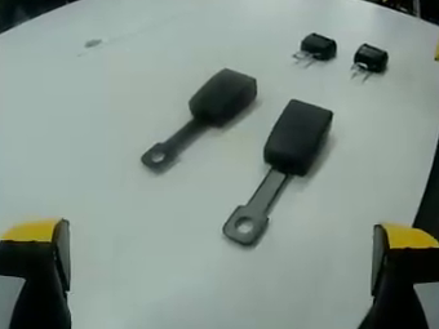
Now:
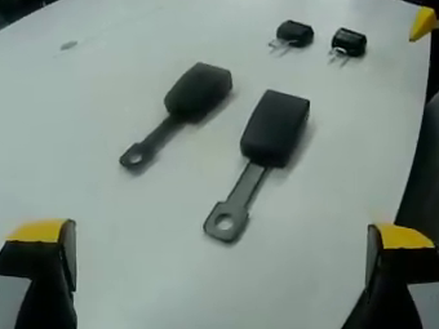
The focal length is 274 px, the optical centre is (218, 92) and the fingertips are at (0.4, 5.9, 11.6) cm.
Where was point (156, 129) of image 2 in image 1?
[180, 131]
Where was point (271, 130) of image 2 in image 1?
[294, 139]
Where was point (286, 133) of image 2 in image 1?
[309, 142]
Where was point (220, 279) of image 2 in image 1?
[235, 281]
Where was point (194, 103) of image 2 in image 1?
[218, 108]
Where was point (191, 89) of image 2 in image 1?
[217, 94]
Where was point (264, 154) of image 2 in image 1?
[285, 161]
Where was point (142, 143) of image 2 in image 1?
[165, 144]
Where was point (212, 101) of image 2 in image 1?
[236, 107]
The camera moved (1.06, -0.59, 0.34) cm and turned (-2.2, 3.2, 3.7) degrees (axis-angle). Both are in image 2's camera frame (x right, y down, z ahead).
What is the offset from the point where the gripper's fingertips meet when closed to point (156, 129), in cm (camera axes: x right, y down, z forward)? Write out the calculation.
Match in image 1: (180, 131)
Lens distortion: small
With the camera's turn undone = (180, 131) rotated by (2.2, -3.2, -3.7) degrees = (167, 123)
Shift in x = 167 - 156 = 11 px
Pixels from centre = 167 - 218 = -51 px
Depth = (focal length · move right - pixels from centre · move ahead) / shift = (274 · 1.06 - (-51) · 0.34) / 11 = (290.44 - (-17.34)) / 11 = 307.78 / 11 = 28.0 cm
Right of the camera = (x - centre x) · depth / focal length = (156 - 218) · 28.0 / 274 = -6.3 cm
Down from the camera = (y - centre y) · depth / focal length = (129 - 92) · 28.0 / 274 = 3.8 cm
From the fingertips = (right, down, depth) - fingertips = (-6.3, 3.8, 28.0) - (0.4, 5.9, 11.6) = (-6.7, -2.1, 16.4) cm
Between the fingers? no
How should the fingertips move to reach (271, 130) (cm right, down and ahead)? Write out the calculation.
Match in image 1: (294, 139)
Lens distortion: too large to triangulate
Estimated depth ≈ 24.1 cm
Right of the camera = (x - centre x) · depth / focal length = (271 - 218) · 24.1 / 274 = 4.7 cm
Down from the camera = (y - centre y) · depth / focal length = (130 - 92) · 24.1 / 274 = 3.3 cm
From the fingertips = (right, down, depth) - fingertips = (4.7, 3.3, 24.1) - (0.4, 5.9, 11.6) = (4.3, -2.6, 12.5) cm
Between the fingers? no
